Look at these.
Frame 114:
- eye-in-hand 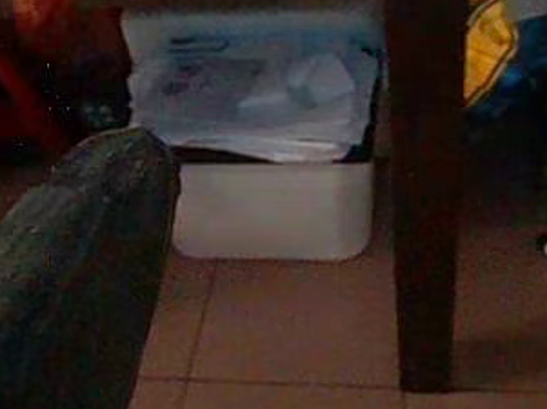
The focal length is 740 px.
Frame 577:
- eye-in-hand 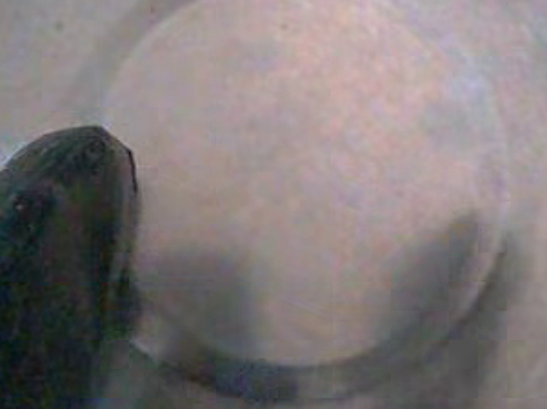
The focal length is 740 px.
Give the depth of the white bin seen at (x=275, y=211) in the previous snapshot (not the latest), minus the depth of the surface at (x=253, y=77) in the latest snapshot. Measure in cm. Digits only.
86.7
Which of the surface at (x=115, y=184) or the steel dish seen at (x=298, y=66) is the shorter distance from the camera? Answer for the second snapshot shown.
surface at (x=115, y=184)
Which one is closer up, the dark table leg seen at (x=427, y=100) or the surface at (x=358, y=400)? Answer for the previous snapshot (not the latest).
dark table leg seen at (x=427, y=100)
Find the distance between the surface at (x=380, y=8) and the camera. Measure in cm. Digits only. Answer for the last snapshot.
13.0
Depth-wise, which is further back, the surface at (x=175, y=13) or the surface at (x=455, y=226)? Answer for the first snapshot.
surface at (x=175, y=13)
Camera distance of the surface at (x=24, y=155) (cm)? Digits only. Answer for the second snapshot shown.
8.5
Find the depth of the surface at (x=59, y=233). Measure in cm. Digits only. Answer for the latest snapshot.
7.8
